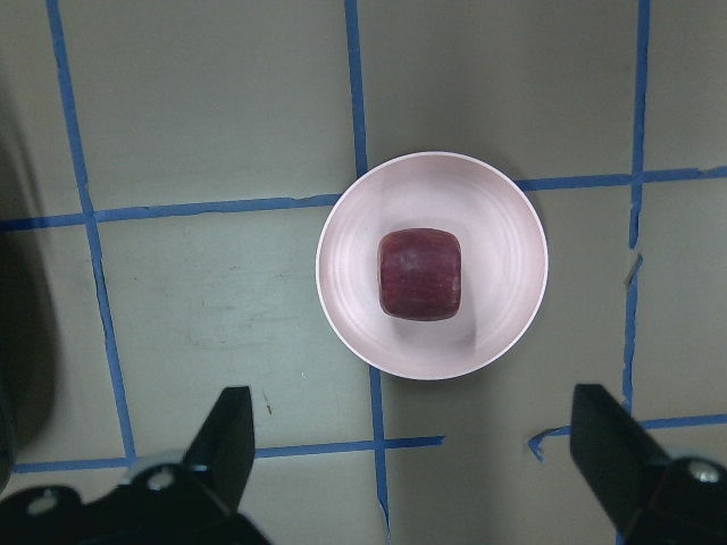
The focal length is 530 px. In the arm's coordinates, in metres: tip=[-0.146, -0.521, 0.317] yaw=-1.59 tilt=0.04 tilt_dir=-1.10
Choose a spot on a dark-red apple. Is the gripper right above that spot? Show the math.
Dark-red apple: at (420, 274)
Going straight down, the gripper lands at: (382, 261)
Offset right in the picture ≈ 0.027 m
Offset up in the picture ≈ -0.008 m
Picture right, in the arm's axes = (cos(yaw), sin(yaw)) = (cos(-1.59), sin(-1.59)) = (-0.019, -1.000)
Picture up, in the arm's axes = (-sin(yaw), cos(yaw)) = (1.000, -0.019)
Move = offset right × picture right + offset up × picture up = 0.027 × (-0.019, -1.000) + (-0.008) × (1.000, -0.019) = (-0.009, -0.027) m
New position = tip + move = (-0.146, -0.521) + (-0.009, -0.027) = (-0.155, -0.548) m
Distance to move = √((-0.009)² + (-0.027)²) = 0.028 m
Lined up (within 0.02 m)? 0.028 ≥ 0.02, so no
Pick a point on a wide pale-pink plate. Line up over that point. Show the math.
Wide pale-pink plate: at (506, 274)
Going straight down, the gripper lands at: (382, 261)
Offset right in the picture ≈ 0.110 m
Offset up in the picture ≈ -0.024 m
Picture right, in the arm's axes = (cos(yaw), sin(yaw)) = (cos(-1.59), sin(-1.59)) = (-0.019, -1.000)
Picture up, in the arm's axes = (-sin(yaw), cos(yaw)) = (1.000, -0.019)
Move = offset right × picture right + offset up × picture up = 0.110 × (-0.019, -1.000) + (-0.024) × (1.000, -0.019) = (-0.026, -0.110) m
New position = tip + move = (-0.146, -0.521) + (-0.026, -0.110) = (-0.172, -0.631) m
Distance to move = √((-0.026)² + (-0.110)²) = 0.113 m
Lined up before moving (within 0.02 m)? 0.113 ≥ 0.02, so no
